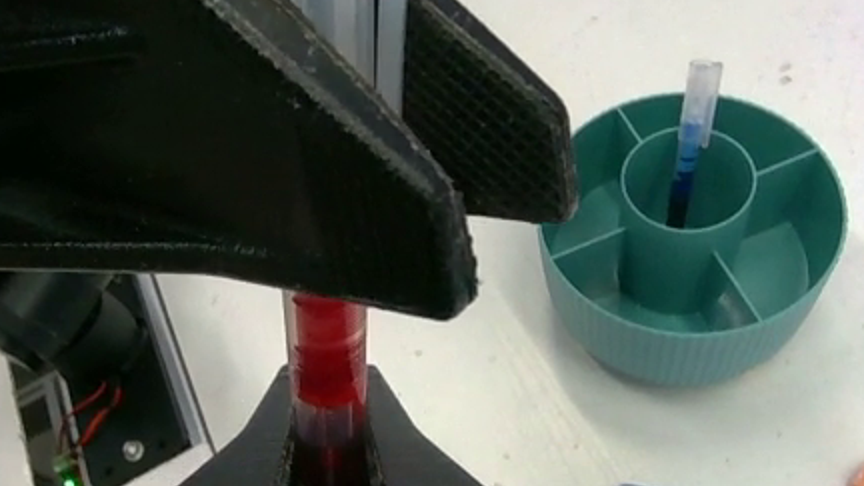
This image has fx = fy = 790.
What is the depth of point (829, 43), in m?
0.53
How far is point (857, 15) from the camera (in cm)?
53.8
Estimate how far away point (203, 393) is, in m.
0.54
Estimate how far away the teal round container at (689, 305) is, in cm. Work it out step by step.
Real size ~ 16.0 cm
Edges: (638, 378), (742, 103)
Size in the image = sqrt((742 - 638)**2 + (378 - 103)**2) = 294 px
Distance = focal length * real size / size in the image = 790 * 16.0 / 294 = 43.0 cm
